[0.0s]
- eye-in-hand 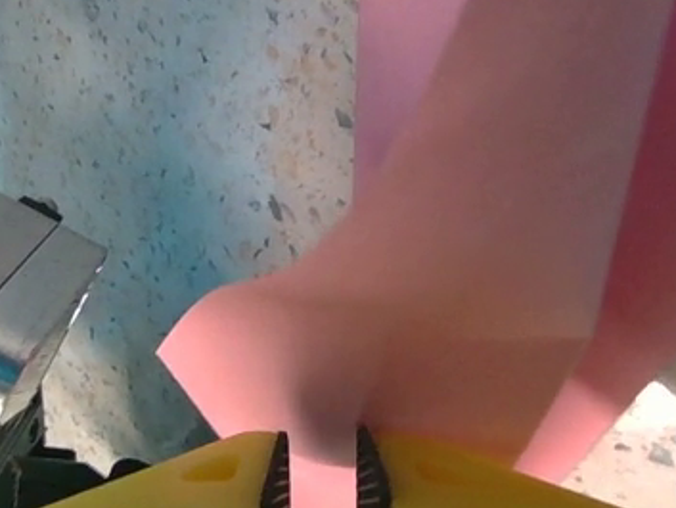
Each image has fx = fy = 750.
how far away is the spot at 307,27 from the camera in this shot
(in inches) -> 5 inches
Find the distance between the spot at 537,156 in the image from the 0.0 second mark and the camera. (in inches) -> 3 inches
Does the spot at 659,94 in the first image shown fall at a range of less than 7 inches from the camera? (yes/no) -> yes
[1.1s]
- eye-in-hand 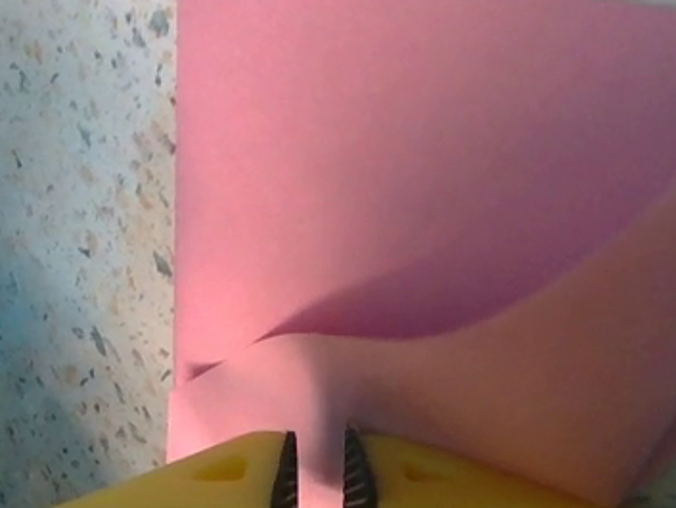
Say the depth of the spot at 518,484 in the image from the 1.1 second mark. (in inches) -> 3 inches
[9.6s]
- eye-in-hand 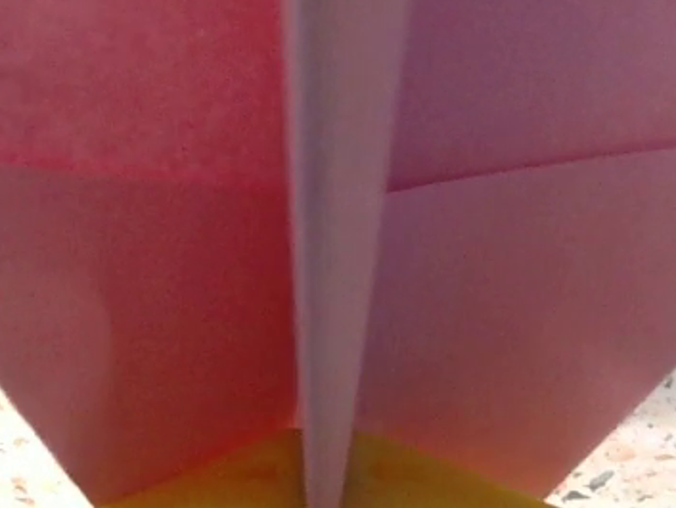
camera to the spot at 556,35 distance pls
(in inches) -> 3 inches
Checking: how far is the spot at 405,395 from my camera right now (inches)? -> 4 inches
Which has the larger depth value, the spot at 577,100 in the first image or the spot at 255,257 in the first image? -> the spot at 255,257 in the first image
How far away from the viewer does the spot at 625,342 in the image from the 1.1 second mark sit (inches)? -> 3 inches
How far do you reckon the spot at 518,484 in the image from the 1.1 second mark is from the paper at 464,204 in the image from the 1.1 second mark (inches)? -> 1 inch
